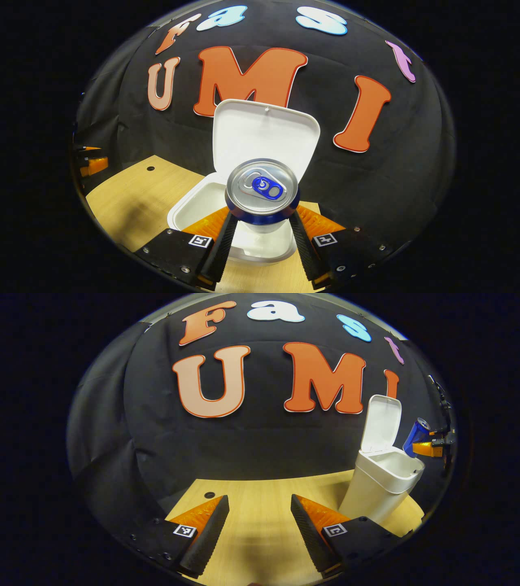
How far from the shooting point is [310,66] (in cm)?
27.5

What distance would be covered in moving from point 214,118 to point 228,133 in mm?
43

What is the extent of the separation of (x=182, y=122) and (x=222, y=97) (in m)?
0.23

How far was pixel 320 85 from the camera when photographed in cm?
29.8

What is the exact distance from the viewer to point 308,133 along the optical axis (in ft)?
0.67

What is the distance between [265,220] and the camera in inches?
3.10

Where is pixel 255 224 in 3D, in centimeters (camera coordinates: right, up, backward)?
(-0.4, -6.1, -8.0)

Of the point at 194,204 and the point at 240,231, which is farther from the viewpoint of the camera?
the point at 240,231

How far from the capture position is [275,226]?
10.1 cm

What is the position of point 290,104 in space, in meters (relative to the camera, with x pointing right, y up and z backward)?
(0.085, 0.150, -0.348)

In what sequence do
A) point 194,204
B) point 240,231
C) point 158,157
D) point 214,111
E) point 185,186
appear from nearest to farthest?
point 194,204
point 240,231
point 214,111
point 185,186
point 158,157

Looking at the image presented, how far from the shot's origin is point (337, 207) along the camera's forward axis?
520 millimetres

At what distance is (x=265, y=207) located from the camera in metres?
0.08

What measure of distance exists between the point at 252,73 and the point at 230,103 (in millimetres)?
194

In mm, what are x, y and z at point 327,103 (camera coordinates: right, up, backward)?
(195, 153, -322)

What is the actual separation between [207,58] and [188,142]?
1.310ft

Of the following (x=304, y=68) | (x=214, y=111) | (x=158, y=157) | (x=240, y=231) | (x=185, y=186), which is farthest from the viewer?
(x=158, y=157)

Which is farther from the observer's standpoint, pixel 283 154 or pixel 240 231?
pixel 240 231

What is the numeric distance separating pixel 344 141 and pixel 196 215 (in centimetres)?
47.5

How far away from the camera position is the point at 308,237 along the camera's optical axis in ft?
0.23

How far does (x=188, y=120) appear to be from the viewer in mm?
447

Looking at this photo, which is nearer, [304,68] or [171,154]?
[304,68]

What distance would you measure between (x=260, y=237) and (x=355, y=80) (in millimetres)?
613
